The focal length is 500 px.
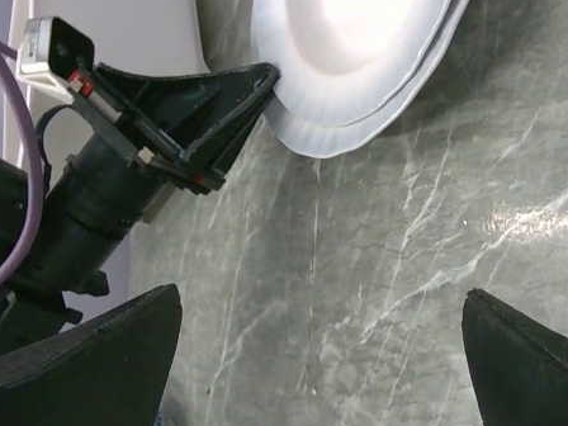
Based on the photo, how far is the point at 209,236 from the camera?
0.53m

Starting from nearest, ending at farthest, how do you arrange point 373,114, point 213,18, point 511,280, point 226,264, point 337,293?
1. point 511,280
2. point 373,114
3. point 337,293
4. point 226,264
5. point 213,18

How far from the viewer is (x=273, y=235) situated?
0.41m

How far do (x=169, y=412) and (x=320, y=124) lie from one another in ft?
1.52

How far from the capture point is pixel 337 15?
0.32 m

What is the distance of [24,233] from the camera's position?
31.1 cm

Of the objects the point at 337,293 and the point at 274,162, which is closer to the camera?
the point at 337,293

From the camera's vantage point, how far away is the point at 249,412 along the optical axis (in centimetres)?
43.1

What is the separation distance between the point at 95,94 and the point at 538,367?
309 millimetres

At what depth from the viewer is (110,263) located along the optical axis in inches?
31.46

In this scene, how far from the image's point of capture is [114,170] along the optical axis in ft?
1.06

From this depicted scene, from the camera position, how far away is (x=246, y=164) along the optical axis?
0.46m

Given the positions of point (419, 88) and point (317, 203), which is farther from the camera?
point (317, 203)

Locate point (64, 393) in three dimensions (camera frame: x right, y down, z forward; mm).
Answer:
(-39, 32, 90)

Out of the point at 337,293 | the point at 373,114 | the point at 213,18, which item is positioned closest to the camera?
the point at 373,114

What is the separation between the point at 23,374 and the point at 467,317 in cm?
11.0

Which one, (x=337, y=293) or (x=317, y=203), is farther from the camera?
(x=317, y=203)

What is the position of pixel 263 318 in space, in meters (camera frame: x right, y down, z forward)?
(-0.017, 0.089, 0.420)

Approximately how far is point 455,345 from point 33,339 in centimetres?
26.5

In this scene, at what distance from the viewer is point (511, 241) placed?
220 millimetres

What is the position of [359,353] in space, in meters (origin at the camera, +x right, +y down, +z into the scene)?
(0.048, 0.089, 0.308)

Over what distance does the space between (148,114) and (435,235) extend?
0.20m

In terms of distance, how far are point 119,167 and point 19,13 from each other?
449 mm
